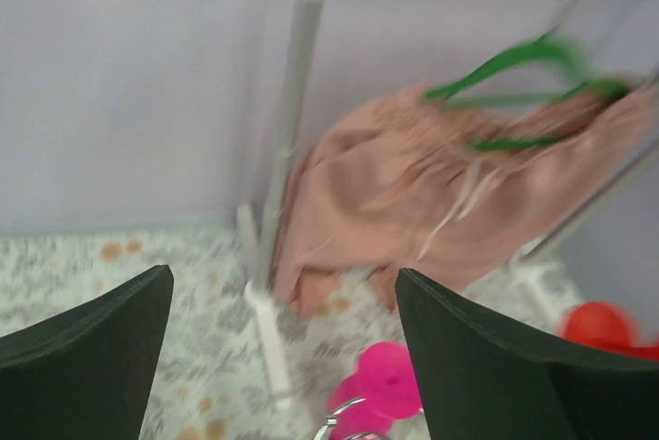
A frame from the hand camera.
What's the approach-axis offset to the white clothes stand near column 265, row 242 from the fingertips?
a: 0.145 metres
b: 0.240 metres
c: 0.053 metres
d: 0.087 metres

b: 0.240 metres

Camera view: the white clothes stand near column 265, row 242 left or right of the gripper?
a: left
b: right

a: left

